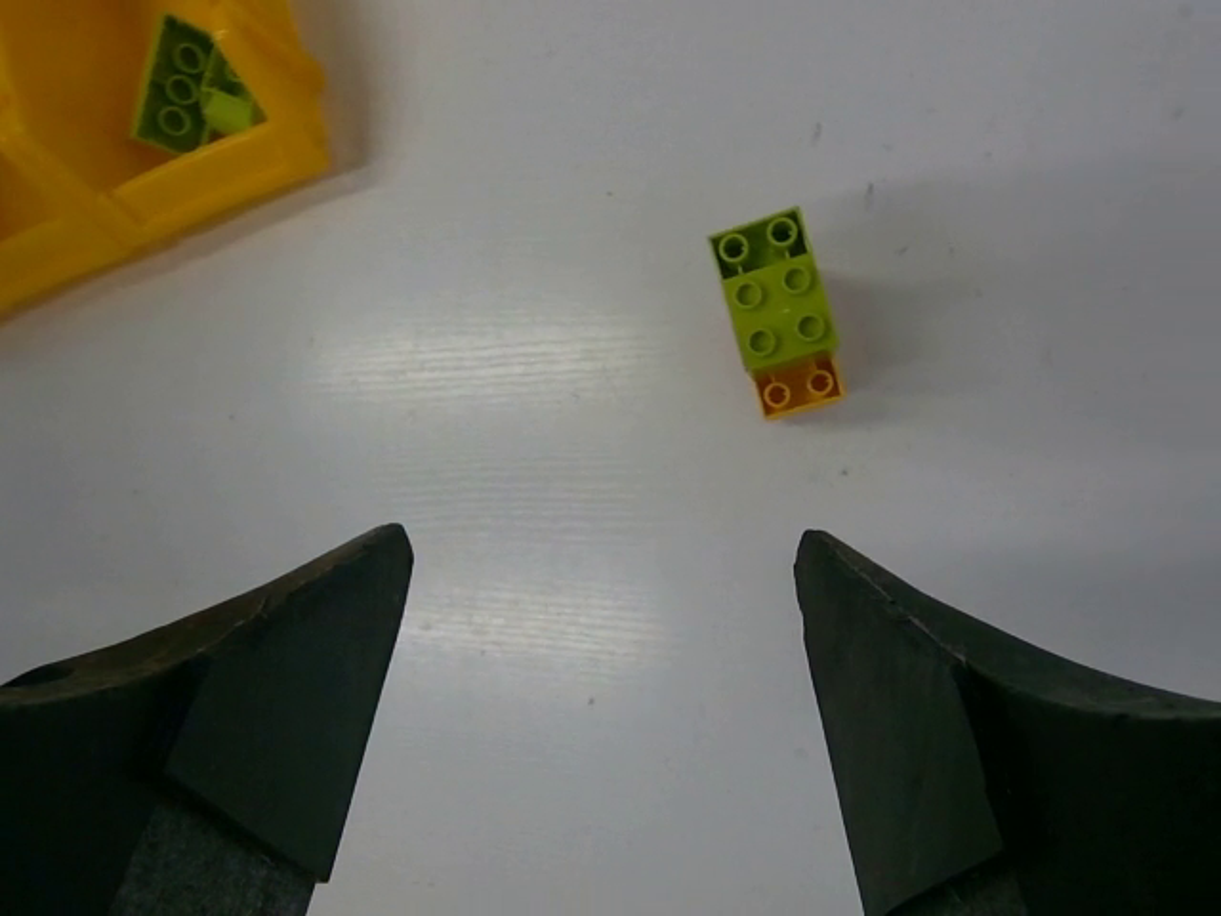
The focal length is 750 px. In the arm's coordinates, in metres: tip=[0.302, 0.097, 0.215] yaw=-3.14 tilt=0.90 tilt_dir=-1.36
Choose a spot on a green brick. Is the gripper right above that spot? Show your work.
Green brick: pixel (182, 96)
Where the gripper would land: (727, 494)
Error right in the image ~ -0.271 m
Error up in the image ~ 0.198 m
Image right, in the arm's axes = (cos(yaw), sin(yaw)) = (cos(-3.14), sin(-3.14)) = (-1.000, -0.002)
Image up, in the arm's axes = (-sin(yaw), cos(yaw)) = (0.002, -1.000)
Move = error right * image right + error up * image up = -0.271 * (-1.000, -0.002) + 0.198 * (0.002, -1.000) = (0.271, -0.197) m
New position = tip + move = (0.302, 0.097) + (0.271, -0.197) = (0.573, -0.100) m
Length of the move = sqrt(0.271**2 + (-0.197)**2) = 0.335 m
Lined up (within 0.02 m)? 0.335 >= 0.02, so no
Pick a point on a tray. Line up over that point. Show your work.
Tray: pixel (115, 210)
Where the gripper would land: (727, 494)
Error right in the image ~ -0.290 m
Error up in the image ~ 0.135 m
Image right, in the arm's axes = (cos(yaw), sin(yaw)) = (cos(-3.14), sin(-3.14)) = (-1.000, -0.002)
Image up, in the arm's axes = (-sin(yaw), cos(yaw)) = (0.002, -1.000)
Move = error right * image right + error up * image up = -0.290 * (-1.000, -0.002) + 0.135 * (0.002, -1.000) = (0.290, -0.134) m
New position = tip + move = (0.302, 0.097) + (0.290, -0.134) = (0.592, -0.037) m
Length of the move = sqrt(0.290**2 + (-0.134)**2) = 0.319 m
Lined up before the move (within 0.02 m)? 0.319 >= 0.02, so no
